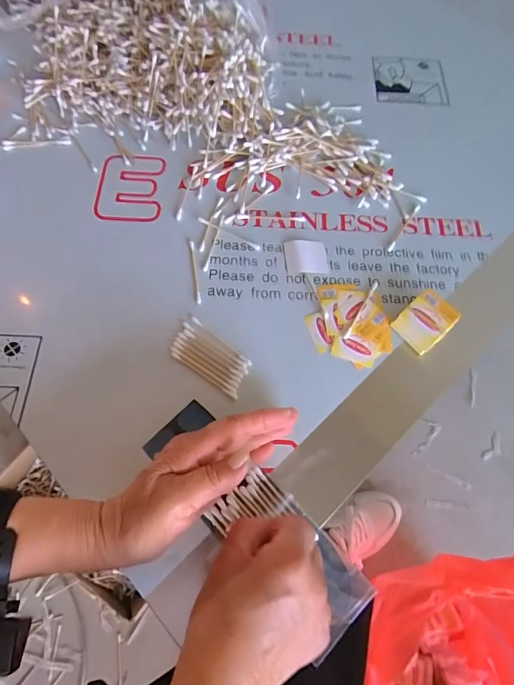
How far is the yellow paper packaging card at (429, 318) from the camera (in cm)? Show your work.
Edges: (404, 342), (446, 301)
True size ≈ 5.6 cm
Apparent size = √((446 - 404)² + (342 - 301)²) = 59 px
Focal length ≈ 410 px
Distance from the camera = focal length · true size / apparent size = 410 · 5.6 / 59 = 38.9 cm
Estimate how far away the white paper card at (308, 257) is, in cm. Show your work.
Edges: (284, 257), (327, 257)
True size ≈ 4.4 cm
Apparent size = 327 - 284 = 43 px
Distance from the camera = focal length · true size / apparent size = 410 · 4.4 / 43 = 42.0 cm
